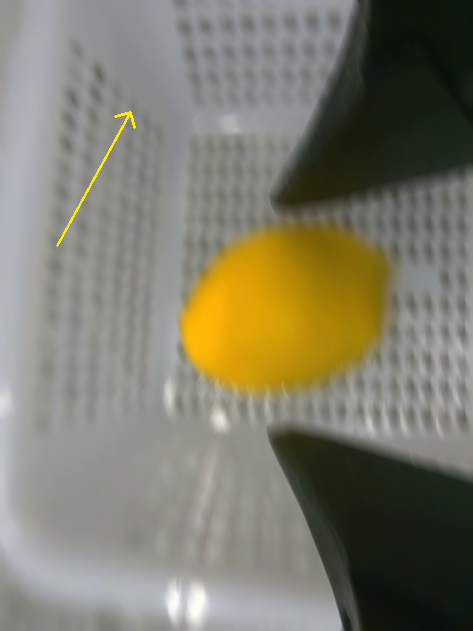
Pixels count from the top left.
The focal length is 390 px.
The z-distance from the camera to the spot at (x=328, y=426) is 220 mm.
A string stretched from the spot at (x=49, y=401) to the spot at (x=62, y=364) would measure 16 mm.
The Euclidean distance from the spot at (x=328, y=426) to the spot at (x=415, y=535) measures 139 mm.
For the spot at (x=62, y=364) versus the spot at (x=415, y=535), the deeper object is the spot at (x=62, y=364).
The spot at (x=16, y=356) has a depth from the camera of 144 mm.
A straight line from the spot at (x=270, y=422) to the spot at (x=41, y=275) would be 143 mm long.
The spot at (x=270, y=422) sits 223 mm from the camera.
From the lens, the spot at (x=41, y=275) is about 154 mm away.
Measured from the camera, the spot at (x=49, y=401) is 157 mm away.
